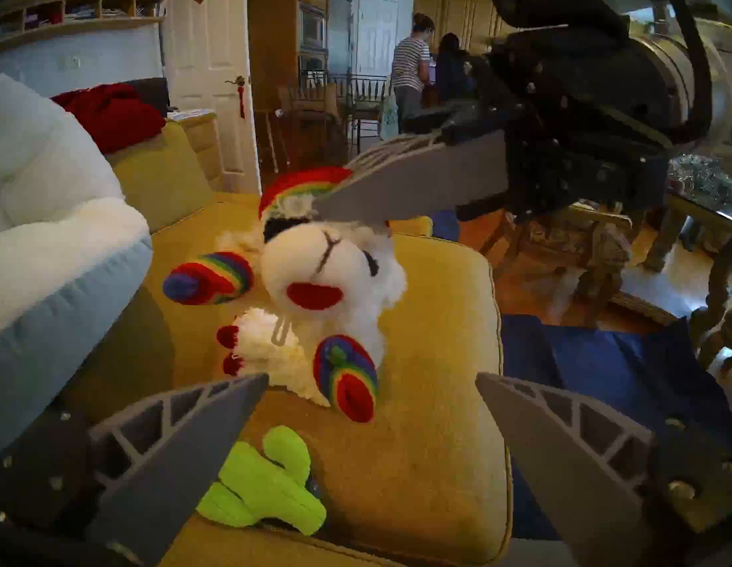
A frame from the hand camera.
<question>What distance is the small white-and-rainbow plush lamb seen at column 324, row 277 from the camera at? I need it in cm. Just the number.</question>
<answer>11</answer>
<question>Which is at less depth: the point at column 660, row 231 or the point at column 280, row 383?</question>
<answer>point at column 280, row 383</answer>
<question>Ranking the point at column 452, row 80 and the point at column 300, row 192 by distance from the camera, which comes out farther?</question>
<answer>point at column 452, row 80</answer>
